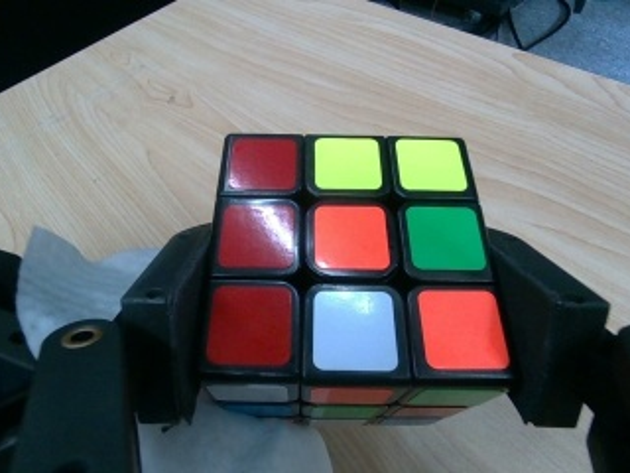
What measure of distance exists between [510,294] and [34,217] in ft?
0.94

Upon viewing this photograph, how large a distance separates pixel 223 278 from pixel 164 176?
224mm

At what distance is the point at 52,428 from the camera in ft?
0.14

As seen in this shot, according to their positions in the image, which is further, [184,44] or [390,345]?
[184,44]

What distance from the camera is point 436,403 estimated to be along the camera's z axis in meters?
0.07

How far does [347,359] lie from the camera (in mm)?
65

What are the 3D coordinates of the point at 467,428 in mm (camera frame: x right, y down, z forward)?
(61, 77, 172)

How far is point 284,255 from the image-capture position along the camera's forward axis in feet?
0.25

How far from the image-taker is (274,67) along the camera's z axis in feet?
1.11

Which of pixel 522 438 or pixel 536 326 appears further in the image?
pixel 522 438

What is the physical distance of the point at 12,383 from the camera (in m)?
0.09

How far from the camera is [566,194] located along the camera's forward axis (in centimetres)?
23.7

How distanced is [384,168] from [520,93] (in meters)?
0.25

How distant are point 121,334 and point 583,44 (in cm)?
161.1

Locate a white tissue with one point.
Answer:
(81,286)

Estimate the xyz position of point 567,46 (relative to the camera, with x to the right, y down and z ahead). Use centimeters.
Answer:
(76.0, -57.3, 131.0)

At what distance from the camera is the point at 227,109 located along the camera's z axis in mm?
311

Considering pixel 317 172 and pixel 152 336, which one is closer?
pixel 152 336
